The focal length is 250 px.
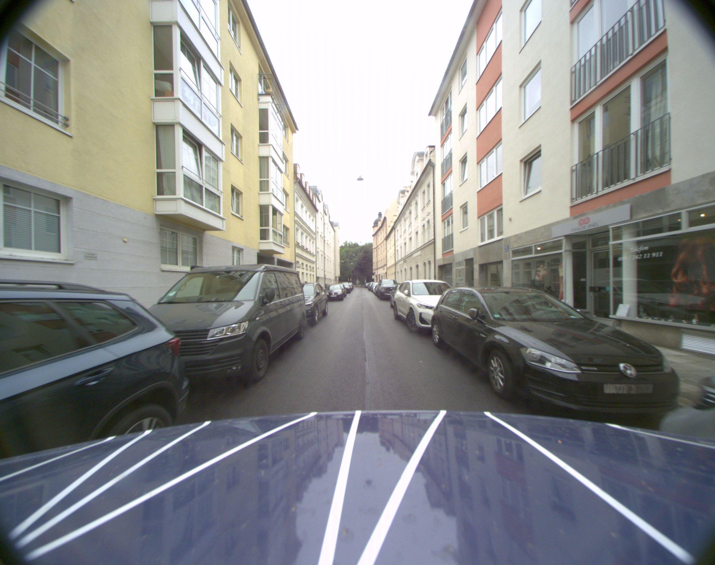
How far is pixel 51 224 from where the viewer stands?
189 inches

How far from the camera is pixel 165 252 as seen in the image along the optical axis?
7.53 m

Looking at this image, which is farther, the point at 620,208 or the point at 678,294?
the point at 620,208

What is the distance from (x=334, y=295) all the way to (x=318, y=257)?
12725 millimetres

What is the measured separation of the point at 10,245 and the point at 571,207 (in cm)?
1216

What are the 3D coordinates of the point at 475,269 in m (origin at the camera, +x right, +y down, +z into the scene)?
(5.99, -0.83, 12.86)

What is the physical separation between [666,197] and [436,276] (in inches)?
582

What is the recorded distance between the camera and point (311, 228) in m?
28.9

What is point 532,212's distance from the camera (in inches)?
338

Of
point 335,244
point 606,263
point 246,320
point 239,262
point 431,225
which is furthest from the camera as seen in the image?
point 335,244

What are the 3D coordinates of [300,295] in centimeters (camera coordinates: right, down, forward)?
(-174, 30, 750)

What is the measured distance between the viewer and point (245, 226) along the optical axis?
12349mm

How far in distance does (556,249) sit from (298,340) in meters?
10.2

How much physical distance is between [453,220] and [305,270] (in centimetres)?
1513

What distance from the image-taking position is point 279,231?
1545 cm

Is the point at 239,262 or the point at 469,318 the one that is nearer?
the point at 469,318

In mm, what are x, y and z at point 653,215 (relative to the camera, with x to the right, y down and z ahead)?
(5907, -1405, 5028)

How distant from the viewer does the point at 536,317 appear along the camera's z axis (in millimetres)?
4702

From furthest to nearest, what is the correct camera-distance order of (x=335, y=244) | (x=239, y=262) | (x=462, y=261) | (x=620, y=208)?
(x=335, y=244), (x=462, y=261), (x=239, y=262), (x=620, y=208)

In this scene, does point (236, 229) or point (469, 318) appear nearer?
point (469, 318)

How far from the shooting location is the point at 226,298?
5383mm

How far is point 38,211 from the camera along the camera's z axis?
4.59 m

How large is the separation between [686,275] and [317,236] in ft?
102
